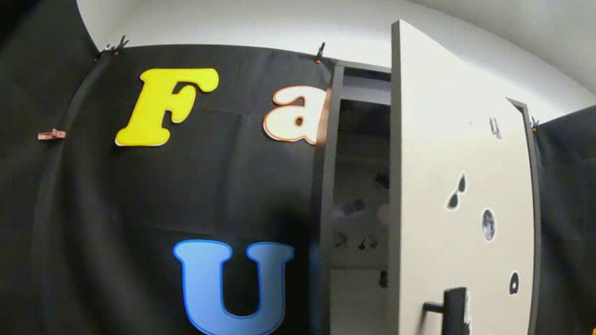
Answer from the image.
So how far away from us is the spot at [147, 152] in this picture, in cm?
79.3
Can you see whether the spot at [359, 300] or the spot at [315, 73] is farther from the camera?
spot at [315, 73]
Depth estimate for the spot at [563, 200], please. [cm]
89.5
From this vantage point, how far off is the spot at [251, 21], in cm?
109.0
